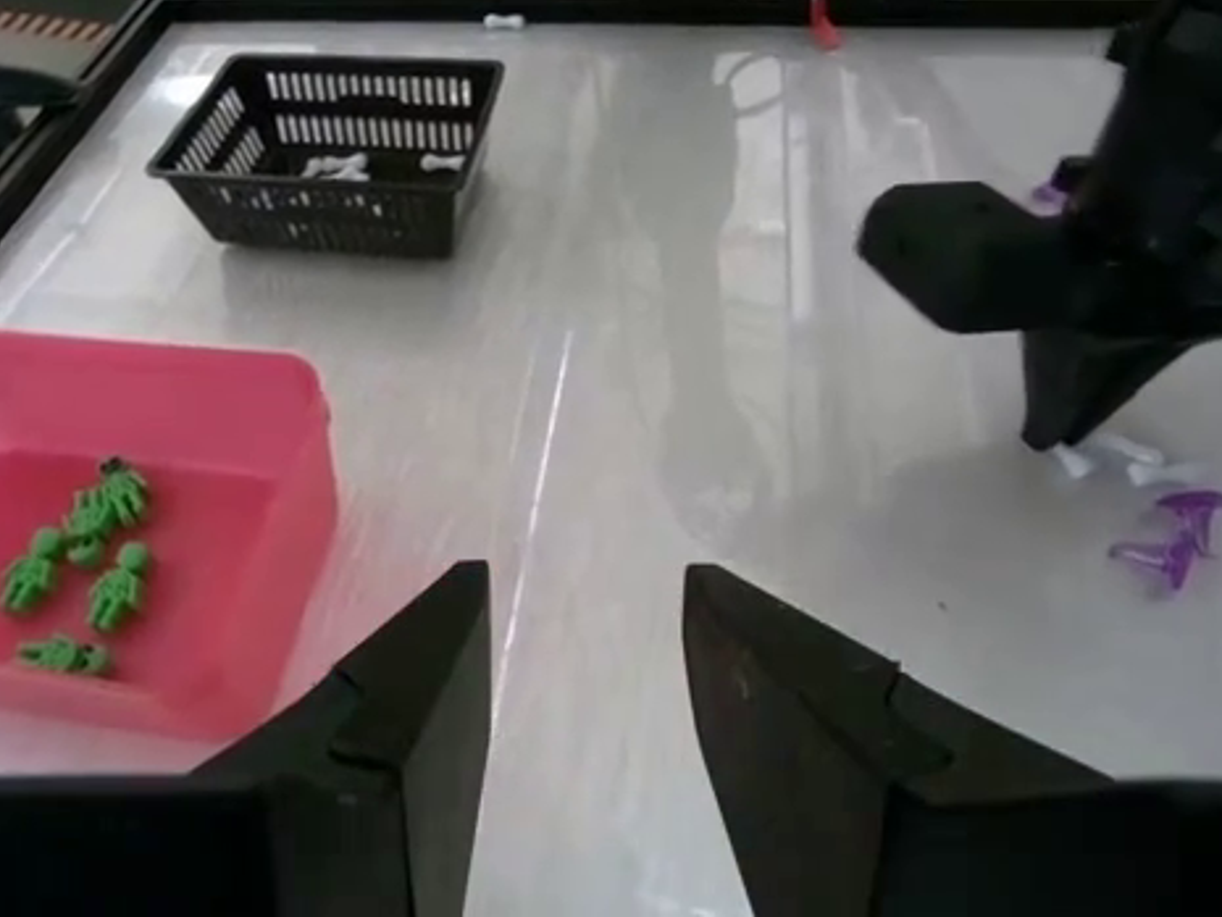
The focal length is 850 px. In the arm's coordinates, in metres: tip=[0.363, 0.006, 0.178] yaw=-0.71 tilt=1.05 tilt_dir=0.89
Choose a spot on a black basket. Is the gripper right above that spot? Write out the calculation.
Black basket: pixel (285, 111)
Going straight down, the gripper lands: below the image
Offset right in the image: about -0.148 m
Offset up in the image: about 0.399 m
Image right, in the arm's axes = (cos(yaw), sin(yaw)) = (cos(-0.71), sin(-0.71)) = (0.758, -0.652)
Image up, in the arm's axes = (-sin(yaw), cos(yaw)) = (0.652, 0.758)
Move = offset right * image right + offset up * image up = -0.148 * (0.758, -0.652) + 0.399 * (0.652, 0.758) = (0.148, 0.399) m
New position = tip + move = (0.363, 0.006) + (0.148, 0.399) = (0.511, 0.405) m
Distance to move = sqrt(0.148^2 + 0.399^2) = 0.426 m
Lined up (within 0.02 m)? 0.426 >= 0.02, so no
